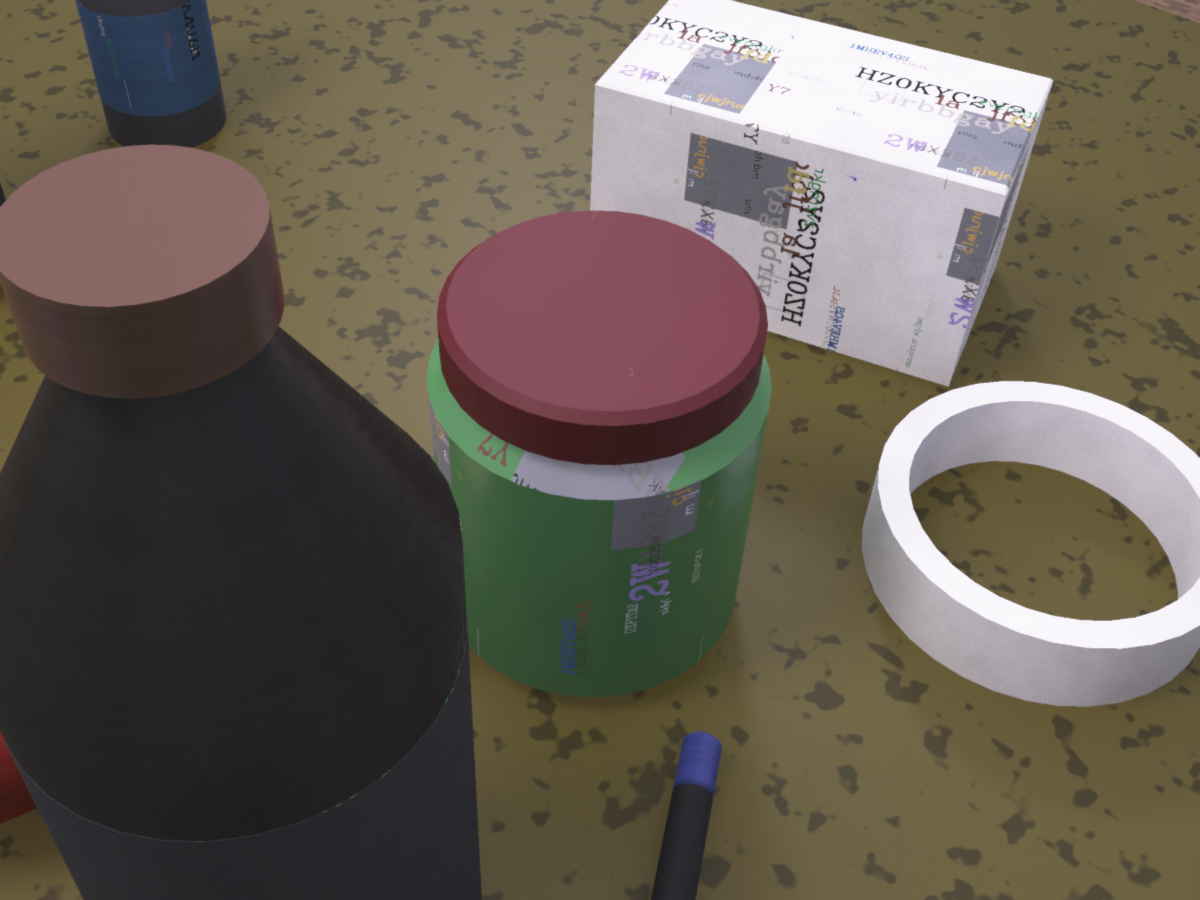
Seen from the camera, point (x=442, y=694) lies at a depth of 194 millimeters.
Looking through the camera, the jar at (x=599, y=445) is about 267 millimeters away.
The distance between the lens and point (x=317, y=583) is 168 millimeters.
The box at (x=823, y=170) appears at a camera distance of 382 millimeters.
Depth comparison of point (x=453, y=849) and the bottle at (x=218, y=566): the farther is point (x=453, y=849).
